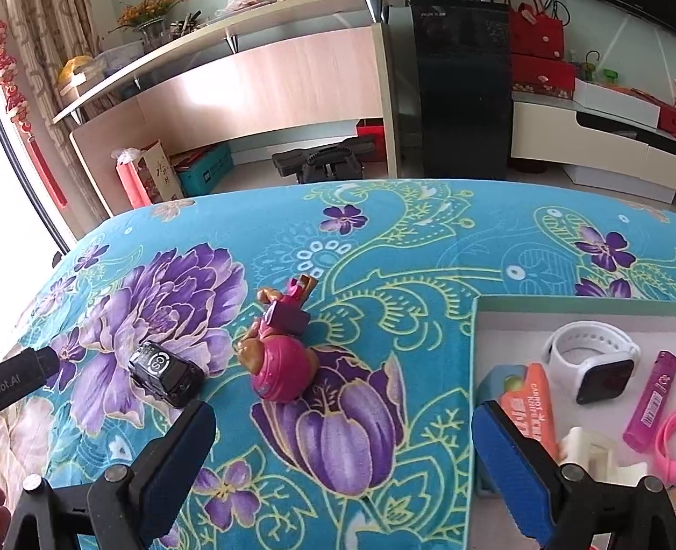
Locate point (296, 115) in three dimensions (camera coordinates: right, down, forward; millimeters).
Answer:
(-178, -687, 1289)

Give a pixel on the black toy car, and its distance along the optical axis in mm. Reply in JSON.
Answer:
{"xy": [164, 373], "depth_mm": 182}

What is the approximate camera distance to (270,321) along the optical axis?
0.191 metres

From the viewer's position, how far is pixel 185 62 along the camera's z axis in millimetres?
1304

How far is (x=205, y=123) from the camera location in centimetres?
135.8

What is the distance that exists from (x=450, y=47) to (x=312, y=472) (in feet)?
3.805

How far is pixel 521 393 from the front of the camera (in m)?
0.140

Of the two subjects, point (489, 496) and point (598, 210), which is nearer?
point (489, 496)

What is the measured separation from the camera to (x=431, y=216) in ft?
0.935

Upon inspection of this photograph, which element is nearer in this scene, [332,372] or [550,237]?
[332,372]

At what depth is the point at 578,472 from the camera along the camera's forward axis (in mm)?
57

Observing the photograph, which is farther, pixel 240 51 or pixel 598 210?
pixel 240 51

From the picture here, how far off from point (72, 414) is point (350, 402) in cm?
23.7

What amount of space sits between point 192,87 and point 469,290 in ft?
5.053

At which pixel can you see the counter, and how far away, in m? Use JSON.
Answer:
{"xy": [396, 223], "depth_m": 0.286}

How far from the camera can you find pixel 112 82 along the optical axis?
2.613 feet

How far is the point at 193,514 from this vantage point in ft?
0.441

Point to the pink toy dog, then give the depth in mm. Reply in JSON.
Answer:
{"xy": [281, 359], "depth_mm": 170}

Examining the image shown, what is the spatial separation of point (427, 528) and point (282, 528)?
73mm

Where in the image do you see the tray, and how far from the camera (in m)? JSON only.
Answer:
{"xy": [611, 313], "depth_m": 0.163}

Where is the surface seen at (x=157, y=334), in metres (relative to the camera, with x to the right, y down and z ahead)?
(-0.152, 0.046, 0.245)
